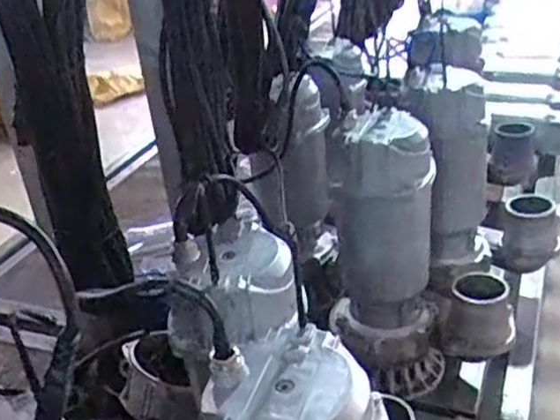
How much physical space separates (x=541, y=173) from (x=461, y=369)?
0.66 meters

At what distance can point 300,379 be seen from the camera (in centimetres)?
47.1

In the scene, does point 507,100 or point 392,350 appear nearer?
point 392,350

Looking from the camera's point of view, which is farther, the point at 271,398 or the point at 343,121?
the point at 343,121

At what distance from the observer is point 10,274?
1431mm

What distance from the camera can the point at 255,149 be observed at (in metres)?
0.98

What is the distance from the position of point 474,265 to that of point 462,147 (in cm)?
22.1

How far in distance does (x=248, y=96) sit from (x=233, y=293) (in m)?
0.41

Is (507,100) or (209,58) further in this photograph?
(507,100)

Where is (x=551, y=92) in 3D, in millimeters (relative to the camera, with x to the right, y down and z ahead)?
(651, -282, 1636)

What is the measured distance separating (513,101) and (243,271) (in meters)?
1.22

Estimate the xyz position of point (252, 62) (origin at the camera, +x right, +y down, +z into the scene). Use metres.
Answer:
(-0.036, -0.196, 0.885)

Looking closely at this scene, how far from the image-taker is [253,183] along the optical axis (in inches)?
40.74

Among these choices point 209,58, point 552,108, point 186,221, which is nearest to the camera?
point 186,221

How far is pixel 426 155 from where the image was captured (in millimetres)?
842

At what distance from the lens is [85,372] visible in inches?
38.83

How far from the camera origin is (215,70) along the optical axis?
0.72 m

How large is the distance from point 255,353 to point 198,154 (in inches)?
12.04

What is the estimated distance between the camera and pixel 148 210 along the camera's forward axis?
1896 mm

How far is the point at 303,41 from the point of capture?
3.882 ft

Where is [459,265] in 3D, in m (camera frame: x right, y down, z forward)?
(0.283, 0.087, 1.072)

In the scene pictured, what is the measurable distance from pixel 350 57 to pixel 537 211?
1.354ft

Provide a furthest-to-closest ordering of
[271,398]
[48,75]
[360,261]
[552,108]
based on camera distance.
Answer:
[552,108]
[360,261]
[48,75]
[271,398]
